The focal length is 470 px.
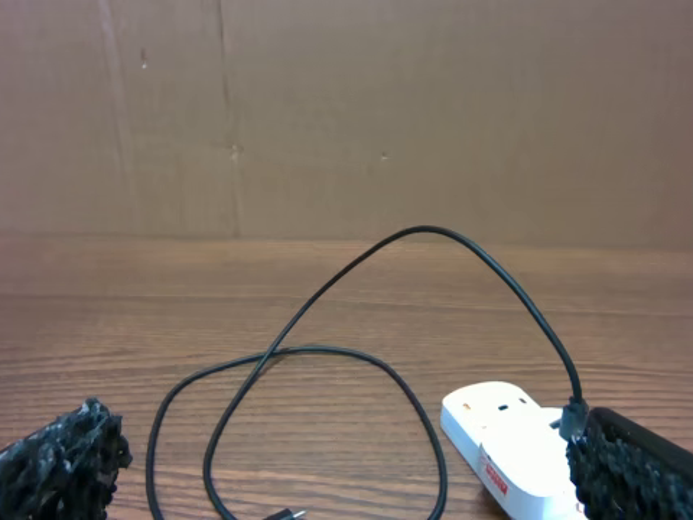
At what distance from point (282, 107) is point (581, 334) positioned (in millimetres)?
421

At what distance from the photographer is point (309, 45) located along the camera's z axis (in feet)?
1.797

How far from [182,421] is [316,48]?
0.428 meters

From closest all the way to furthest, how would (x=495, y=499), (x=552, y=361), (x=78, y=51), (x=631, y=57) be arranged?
1. (x=495, y=499)
2. (x=552, y=361)
3. (x=631, y=57)
4. (x=78, y=51)

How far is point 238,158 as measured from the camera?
0.606 meters

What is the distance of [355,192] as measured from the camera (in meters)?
0.614

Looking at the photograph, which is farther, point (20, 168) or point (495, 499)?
point (20, 168)

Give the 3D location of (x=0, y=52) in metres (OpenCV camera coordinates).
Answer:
(-0.421, -0.253, 0.573)

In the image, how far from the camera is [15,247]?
2.038 ft

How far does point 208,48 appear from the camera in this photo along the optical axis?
0.556m

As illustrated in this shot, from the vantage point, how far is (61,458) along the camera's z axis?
2.96 inches

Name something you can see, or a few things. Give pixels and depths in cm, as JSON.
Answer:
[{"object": "plain brown cardboard wall", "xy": [360, 116], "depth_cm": 57.6}]

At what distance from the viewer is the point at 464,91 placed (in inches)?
21.93

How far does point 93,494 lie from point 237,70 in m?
0.557

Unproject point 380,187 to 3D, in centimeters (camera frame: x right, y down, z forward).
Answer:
(4.4, -9.5, 60.9)

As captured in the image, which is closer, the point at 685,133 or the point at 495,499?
the point at 495,499

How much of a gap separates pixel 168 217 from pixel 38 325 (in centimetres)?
23.1

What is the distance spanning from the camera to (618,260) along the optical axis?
57.9cm
